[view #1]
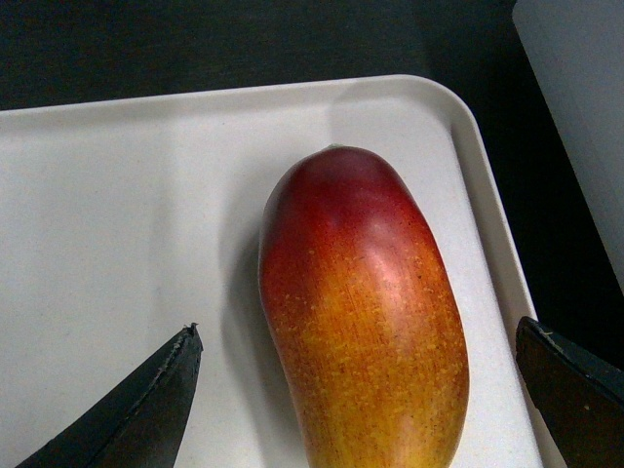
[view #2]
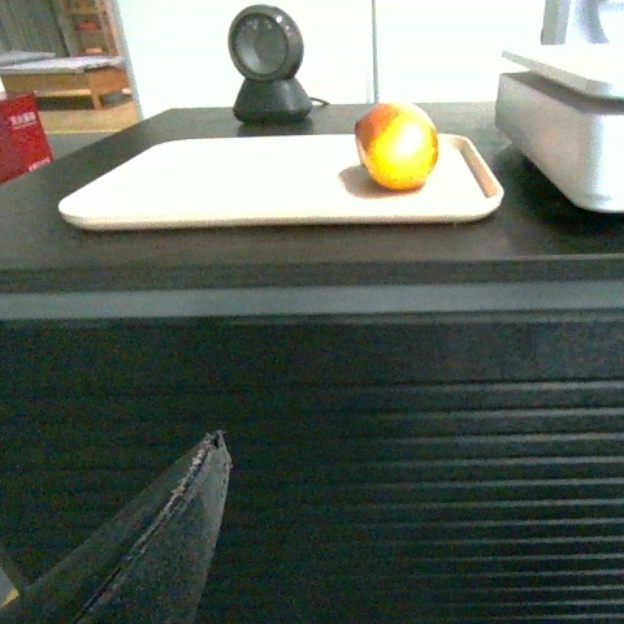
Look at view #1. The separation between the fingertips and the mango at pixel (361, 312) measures 0.8 cm.
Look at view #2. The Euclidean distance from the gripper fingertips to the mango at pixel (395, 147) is 30.7 cm.
